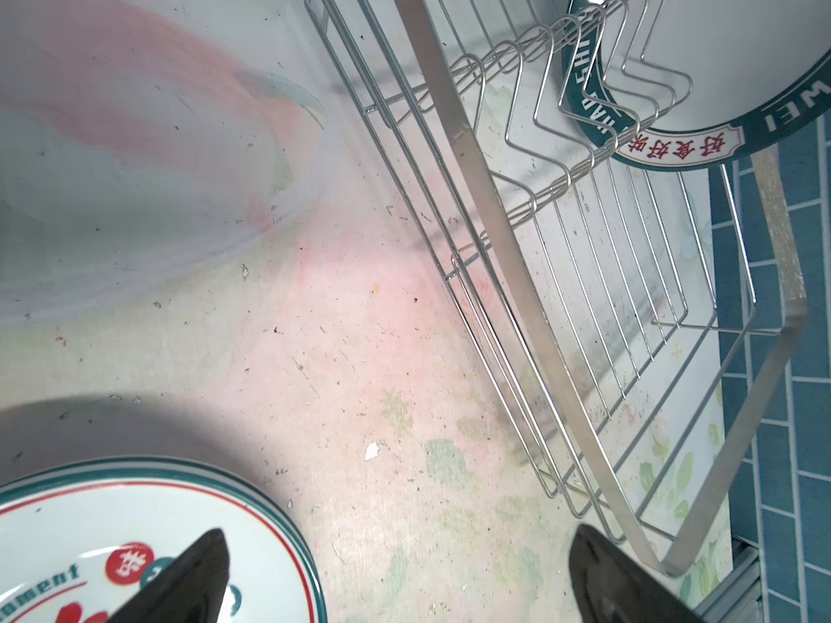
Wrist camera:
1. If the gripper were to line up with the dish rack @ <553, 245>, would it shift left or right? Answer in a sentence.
Pretty sure it's right.
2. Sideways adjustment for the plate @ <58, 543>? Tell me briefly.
0.144m left to line up with the plate @ <58, 543>.
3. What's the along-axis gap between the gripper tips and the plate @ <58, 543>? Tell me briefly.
0.038m ahead.
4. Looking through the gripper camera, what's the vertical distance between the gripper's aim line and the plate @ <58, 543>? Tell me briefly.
Just 0.052m down.
